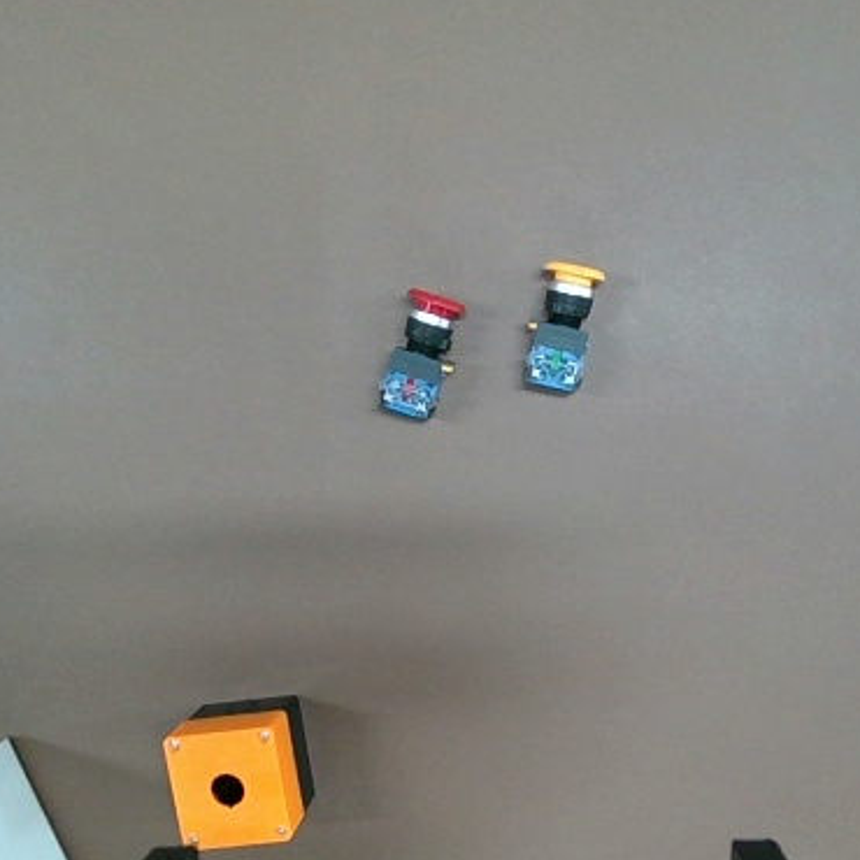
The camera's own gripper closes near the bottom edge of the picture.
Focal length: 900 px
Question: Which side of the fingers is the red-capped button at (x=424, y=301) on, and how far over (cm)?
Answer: Left: 4.8 cm.

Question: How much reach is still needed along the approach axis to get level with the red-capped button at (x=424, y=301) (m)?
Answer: 0.413 m.

